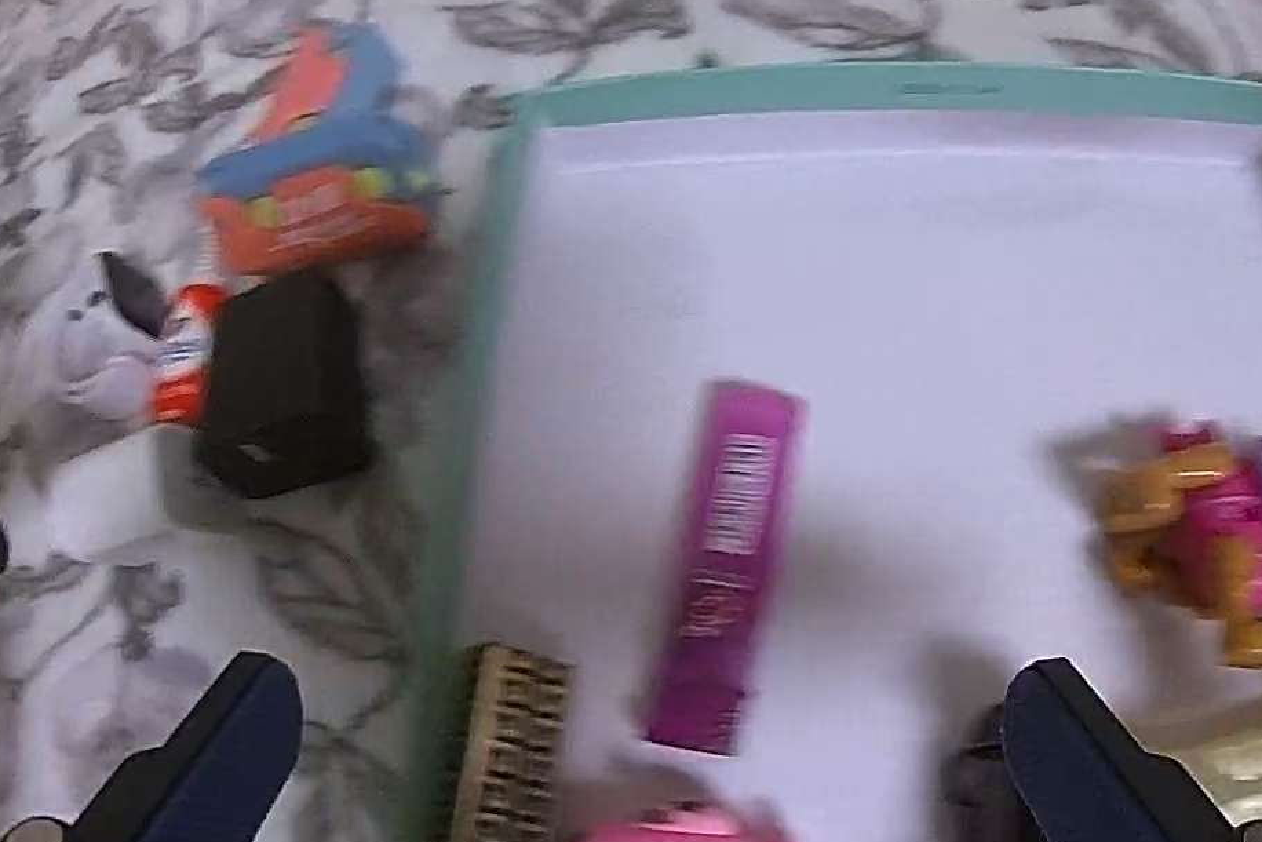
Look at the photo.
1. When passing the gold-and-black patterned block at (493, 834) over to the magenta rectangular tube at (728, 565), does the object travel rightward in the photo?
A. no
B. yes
B.
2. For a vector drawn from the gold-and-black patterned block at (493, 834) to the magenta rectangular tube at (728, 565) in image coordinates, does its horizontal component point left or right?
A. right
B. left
A.
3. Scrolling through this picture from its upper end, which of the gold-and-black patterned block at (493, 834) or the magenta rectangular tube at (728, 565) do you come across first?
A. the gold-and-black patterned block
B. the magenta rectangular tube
B.
